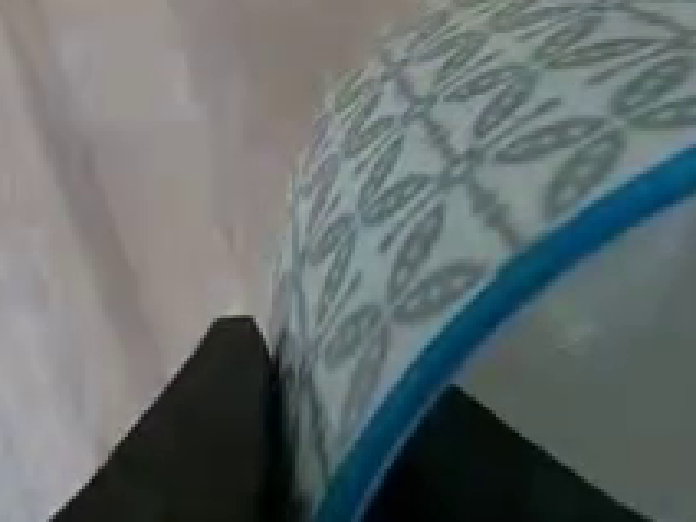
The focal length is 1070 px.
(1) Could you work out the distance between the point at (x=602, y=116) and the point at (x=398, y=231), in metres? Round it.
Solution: Around 0.02m
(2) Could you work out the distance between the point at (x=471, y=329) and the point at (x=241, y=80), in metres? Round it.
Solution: Around 0.15m
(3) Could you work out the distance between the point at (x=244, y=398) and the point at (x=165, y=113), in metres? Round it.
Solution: Around 0.13m
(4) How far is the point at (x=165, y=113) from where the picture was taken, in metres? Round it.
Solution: Around 0.21m
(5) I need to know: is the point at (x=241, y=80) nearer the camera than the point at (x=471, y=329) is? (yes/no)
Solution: No
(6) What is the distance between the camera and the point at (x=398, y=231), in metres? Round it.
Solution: Around 0.09m
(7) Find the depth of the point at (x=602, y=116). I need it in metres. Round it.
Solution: Around 0.08m
